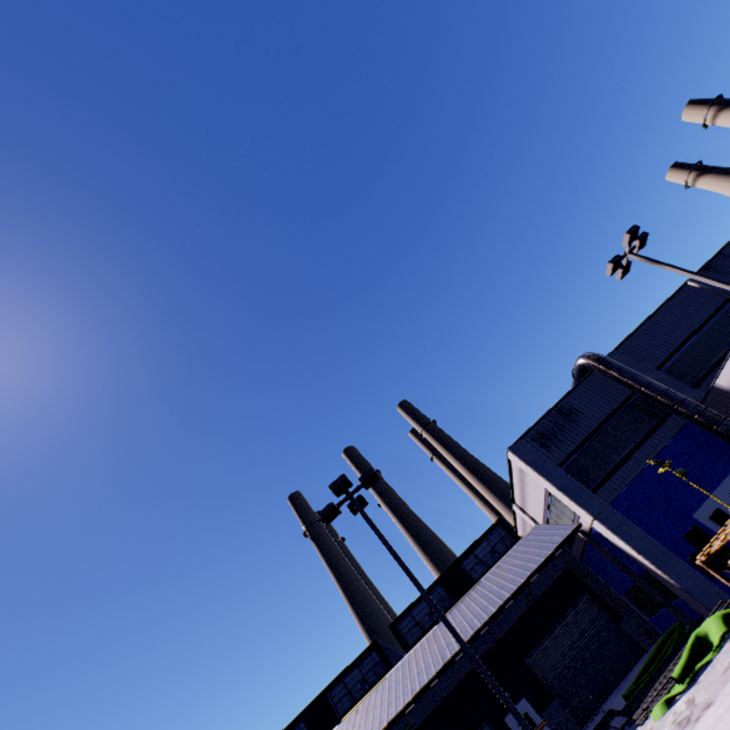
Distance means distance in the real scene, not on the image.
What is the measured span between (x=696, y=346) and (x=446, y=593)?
861 inches

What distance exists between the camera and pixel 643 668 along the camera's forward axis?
15324 millimetres

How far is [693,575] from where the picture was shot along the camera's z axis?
613 inches

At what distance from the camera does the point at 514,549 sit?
79.4 ft

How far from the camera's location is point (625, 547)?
17.1 m

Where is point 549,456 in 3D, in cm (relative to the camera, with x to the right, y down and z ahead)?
(972, 481, 2056)

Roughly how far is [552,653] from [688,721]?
13592 mm

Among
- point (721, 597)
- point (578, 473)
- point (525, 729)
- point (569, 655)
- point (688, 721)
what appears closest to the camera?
point (525, 729)

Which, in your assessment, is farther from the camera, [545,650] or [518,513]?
[518,513]

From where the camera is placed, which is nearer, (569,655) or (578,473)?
(578,473)

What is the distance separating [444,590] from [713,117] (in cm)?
5971

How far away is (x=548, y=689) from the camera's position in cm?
2028

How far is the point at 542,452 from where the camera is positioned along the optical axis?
20.8 metres

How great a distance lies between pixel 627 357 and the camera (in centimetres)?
2244

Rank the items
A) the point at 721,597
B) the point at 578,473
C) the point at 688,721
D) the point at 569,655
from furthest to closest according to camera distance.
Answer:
the point at 569,655 → the point at 578,473 → the point at 721,597 → the point at 688,721

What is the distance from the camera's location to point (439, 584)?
2760 centimetres

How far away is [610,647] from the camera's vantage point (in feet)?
68.0

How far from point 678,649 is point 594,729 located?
18.1 feet

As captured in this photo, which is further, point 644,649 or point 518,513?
point 518,513

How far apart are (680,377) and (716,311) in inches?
209

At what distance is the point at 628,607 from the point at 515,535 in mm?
7757

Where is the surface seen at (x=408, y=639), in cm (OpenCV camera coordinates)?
(300, 1841, 2629)

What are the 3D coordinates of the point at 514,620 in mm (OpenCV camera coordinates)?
(8708, 14802, 22548)
